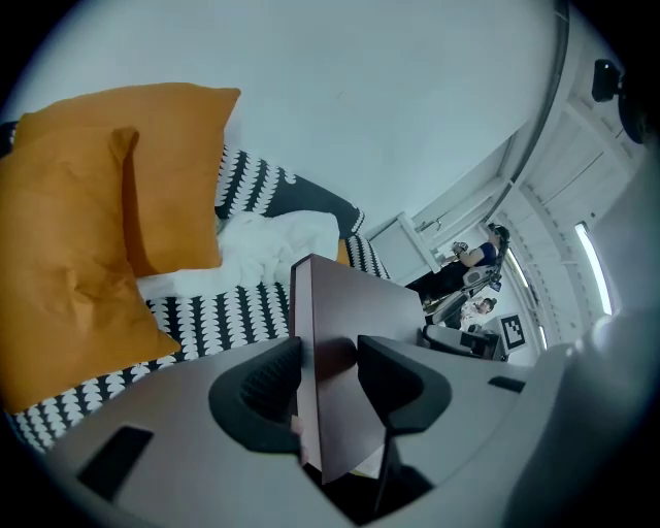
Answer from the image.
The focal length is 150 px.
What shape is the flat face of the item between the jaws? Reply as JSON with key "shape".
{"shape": "rectangular"}
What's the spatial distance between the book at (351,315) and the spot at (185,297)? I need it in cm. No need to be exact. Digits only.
44
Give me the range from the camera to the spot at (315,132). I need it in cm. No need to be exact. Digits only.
42
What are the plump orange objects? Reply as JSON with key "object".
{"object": "pillows"}
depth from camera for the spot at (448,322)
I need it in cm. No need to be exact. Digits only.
181
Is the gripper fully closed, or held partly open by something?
The gripper is held partly open by the object between its fingers.
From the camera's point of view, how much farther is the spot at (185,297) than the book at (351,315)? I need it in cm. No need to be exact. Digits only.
20
